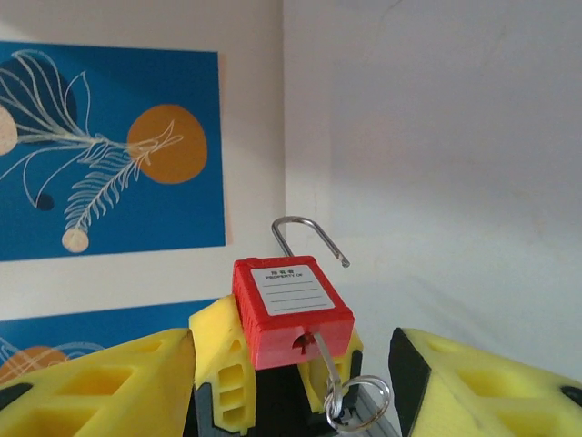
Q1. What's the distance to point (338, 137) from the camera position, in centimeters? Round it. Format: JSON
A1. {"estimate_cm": 47}

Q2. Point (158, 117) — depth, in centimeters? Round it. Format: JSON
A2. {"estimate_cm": 72}

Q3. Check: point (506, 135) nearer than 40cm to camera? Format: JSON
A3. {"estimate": true}

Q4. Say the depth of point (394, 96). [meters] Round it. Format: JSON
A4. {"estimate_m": 0.33}

